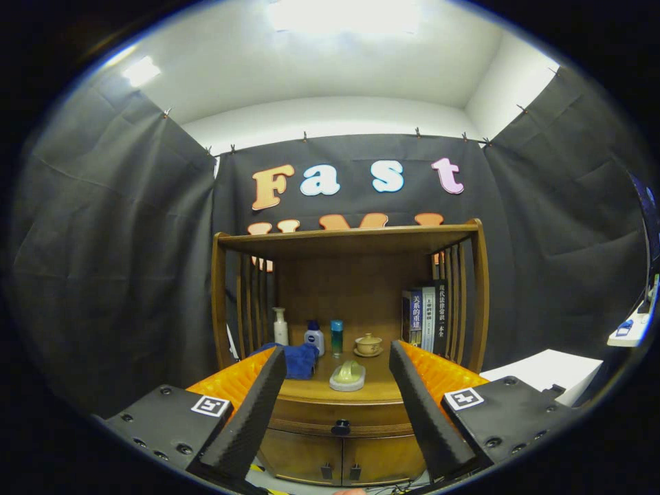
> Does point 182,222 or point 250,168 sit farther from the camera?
Point 250,168.
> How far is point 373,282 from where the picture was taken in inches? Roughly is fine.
~30 in.
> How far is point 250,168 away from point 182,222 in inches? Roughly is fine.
~26 in.
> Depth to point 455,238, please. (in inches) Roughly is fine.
~19 in.
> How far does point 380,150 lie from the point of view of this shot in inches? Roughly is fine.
~53 in.
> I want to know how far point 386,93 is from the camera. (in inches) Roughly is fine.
~77 in.
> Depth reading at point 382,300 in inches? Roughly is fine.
~29 in.
